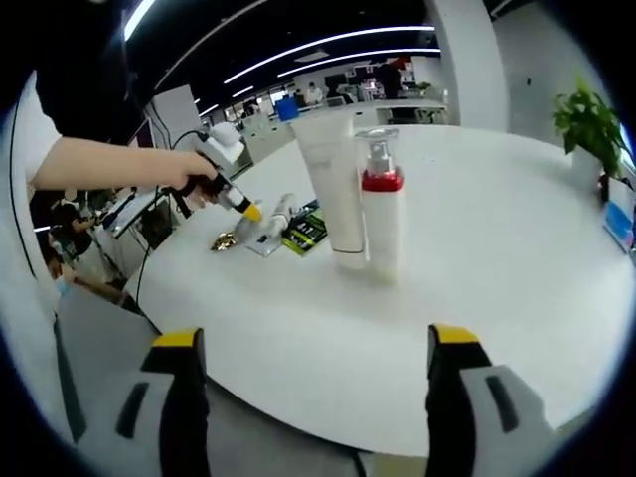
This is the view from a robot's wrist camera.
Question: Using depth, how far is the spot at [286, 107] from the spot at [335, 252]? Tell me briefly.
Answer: The distance is about 297.8cm.

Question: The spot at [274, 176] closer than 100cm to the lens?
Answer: yes

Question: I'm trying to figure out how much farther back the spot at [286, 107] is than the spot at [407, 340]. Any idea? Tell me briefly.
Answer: Around 236.8cm deeper.

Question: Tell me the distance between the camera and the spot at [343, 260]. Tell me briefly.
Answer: About 26.0cm.

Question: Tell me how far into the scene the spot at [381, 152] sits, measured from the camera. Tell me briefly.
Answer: About 15.6cm from the camera.

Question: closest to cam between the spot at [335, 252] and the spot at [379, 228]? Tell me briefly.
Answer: The spot at [379, 228], I think.

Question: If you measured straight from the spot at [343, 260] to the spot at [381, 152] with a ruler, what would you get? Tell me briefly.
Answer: Somewhere around 14.5cm.

